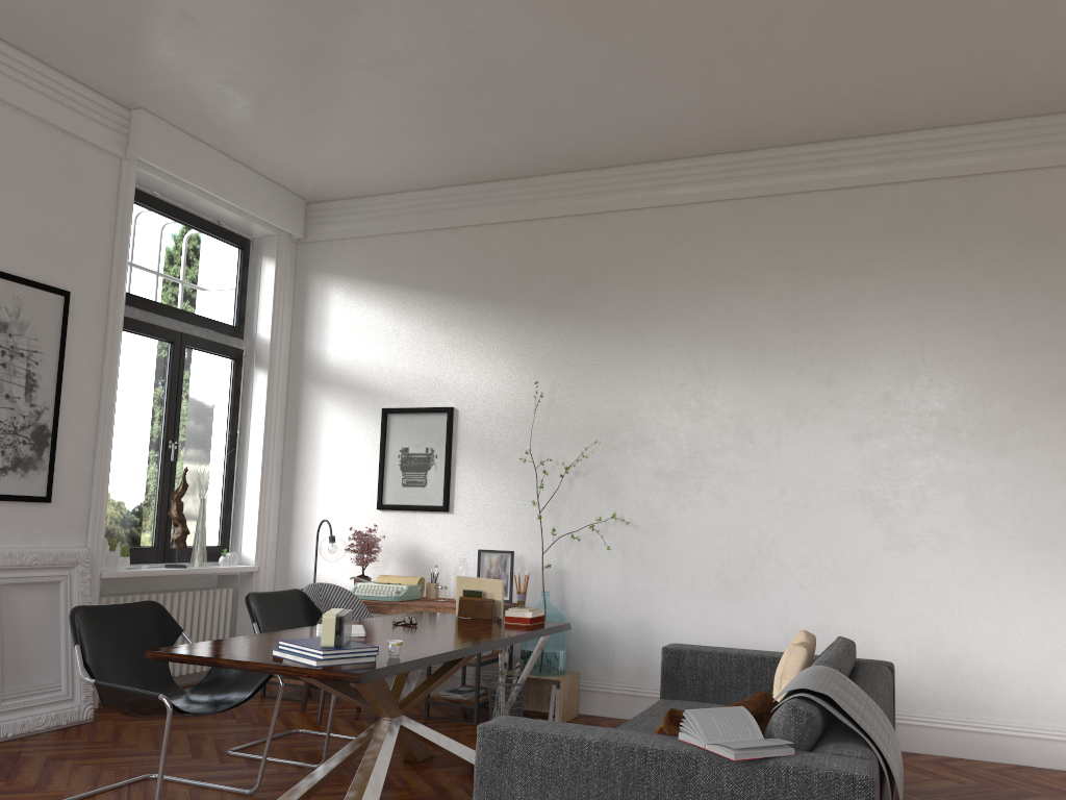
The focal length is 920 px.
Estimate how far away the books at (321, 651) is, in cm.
363.9
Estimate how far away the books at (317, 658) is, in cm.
363.3
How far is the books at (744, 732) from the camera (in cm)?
281.5
